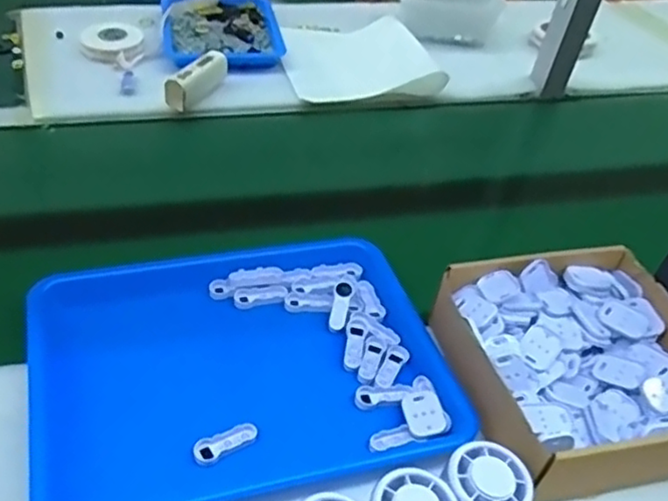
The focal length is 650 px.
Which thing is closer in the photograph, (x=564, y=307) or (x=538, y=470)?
(x=538, y=470)

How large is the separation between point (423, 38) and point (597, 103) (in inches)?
11.28

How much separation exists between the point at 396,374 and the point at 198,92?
49.9 centimetres

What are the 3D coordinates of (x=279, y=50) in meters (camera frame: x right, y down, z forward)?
(-0.082, -0.296, 0.979)

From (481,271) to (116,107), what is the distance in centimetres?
53.6

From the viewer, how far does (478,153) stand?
3.513 ft

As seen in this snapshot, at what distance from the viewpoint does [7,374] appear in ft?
1.630

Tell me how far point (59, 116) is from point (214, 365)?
1.417ft

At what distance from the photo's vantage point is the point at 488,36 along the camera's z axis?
1109mm

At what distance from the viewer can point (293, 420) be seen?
56.1cm

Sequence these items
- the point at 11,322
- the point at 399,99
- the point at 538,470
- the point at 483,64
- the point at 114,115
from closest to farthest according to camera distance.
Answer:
the point at 538,470, the point at 11,322, the point at 114,115, the point at 399,99, the point at 483,64

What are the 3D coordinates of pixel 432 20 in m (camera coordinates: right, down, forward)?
(0.157, -0.369, 1.089)

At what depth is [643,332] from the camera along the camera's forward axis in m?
0.581

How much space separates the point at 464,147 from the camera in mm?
1056

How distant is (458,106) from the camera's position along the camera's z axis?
3.268ft

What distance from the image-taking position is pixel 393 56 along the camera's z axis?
3.220 feet

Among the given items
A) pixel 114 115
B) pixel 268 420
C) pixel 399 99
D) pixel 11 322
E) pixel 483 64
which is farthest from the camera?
pixel 483 64

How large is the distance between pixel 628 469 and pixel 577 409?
2.15 inches

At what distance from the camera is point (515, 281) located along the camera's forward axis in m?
0.585

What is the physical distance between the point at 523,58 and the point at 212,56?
524 mm

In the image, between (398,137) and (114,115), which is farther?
(398,137)

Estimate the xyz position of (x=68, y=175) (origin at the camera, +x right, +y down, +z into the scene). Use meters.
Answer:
(-0.366, -0.104, 0.873)

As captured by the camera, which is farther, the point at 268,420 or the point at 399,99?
the point at 399,99
